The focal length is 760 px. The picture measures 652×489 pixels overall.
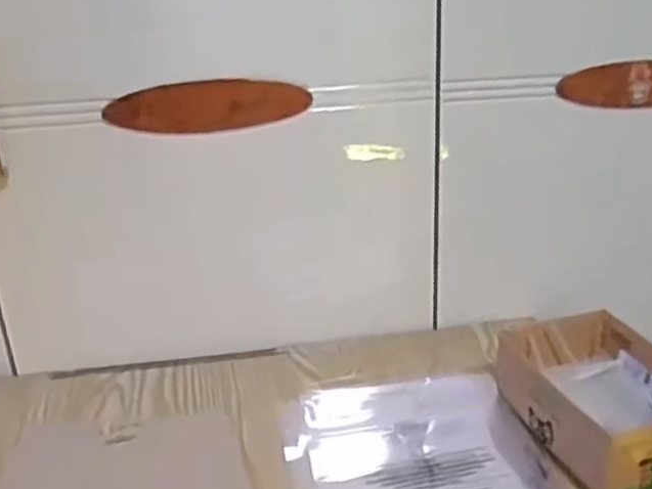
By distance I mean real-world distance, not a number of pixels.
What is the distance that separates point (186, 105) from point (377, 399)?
33.9 cm

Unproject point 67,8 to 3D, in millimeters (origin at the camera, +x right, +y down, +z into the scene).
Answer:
(-246, -226, 758)

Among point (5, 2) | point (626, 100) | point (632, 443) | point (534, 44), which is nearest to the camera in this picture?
point (632, 443)

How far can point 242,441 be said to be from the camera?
27.51 inches

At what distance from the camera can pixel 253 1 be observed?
797 millimetres

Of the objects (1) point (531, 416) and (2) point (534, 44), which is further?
(2) point (534, 44)

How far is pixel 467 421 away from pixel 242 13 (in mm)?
471

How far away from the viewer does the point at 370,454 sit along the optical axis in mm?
673

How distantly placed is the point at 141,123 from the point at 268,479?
1.150 ft

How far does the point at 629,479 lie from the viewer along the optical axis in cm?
59.0

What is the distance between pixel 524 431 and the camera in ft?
2.265

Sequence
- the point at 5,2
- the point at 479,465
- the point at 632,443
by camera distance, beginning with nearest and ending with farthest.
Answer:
1. the point at 632,443
2. the point at 479,465
3. the point at 5,2

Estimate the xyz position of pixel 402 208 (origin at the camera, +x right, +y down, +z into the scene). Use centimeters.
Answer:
(9.0, -4.2, 87.3)

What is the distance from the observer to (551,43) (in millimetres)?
1102

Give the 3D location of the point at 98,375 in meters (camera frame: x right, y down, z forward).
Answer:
(-0.238, 0.140, 0.820)

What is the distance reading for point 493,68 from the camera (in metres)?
1.143

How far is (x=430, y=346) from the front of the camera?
2.888ft

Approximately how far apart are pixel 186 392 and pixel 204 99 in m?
0.296

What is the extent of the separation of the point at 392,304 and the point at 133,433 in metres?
0.338

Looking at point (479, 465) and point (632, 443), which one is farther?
point (479, 465)

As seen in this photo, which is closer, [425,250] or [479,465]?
[479,465]

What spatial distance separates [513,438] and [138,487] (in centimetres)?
33.4

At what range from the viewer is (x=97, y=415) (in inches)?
29.93
